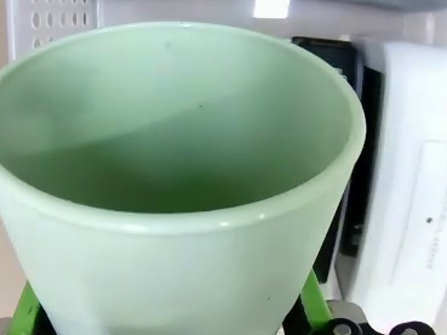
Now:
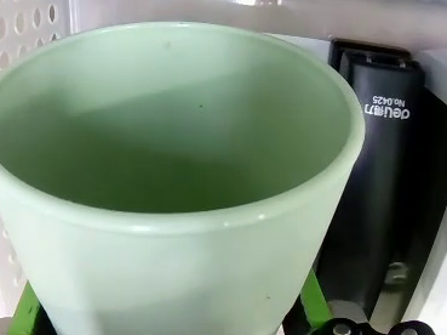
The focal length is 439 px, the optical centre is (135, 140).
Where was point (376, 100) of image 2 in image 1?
hidden
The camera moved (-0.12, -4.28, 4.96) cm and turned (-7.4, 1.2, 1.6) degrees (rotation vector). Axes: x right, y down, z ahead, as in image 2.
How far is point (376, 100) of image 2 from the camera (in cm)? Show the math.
Same point in image 1: hidden, so can't triangulate
Depth by eye: about 12.9 cm
